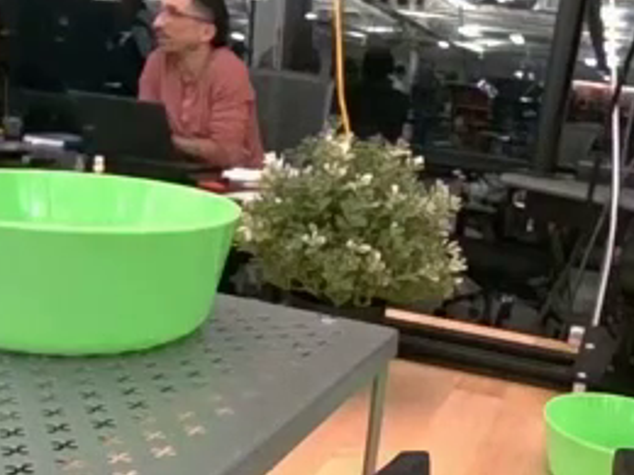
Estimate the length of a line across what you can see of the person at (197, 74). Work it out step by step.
Real span: about 34.3 cm
Edges: (140, 82), (247, 68)
Span in pixels = sqrt((247 - 140)^2 + (82 - 68)^2) = 108 px
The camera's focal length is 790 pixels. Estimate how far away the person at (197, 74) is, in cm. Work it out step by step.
Distance = focal length * real span / span in pixels = 790 * 34.3 / 108 = 250.9 cm
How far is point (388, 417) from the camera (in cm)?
64.0
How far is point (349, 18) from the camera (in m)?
3.133
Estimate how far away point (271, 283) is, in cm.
64.9
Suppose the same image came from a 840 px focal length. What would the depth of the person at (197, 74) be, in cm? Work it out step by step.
Distance = focal length * real span / span in pixels = 840 * 34.3 / 108 = 266.8 cm
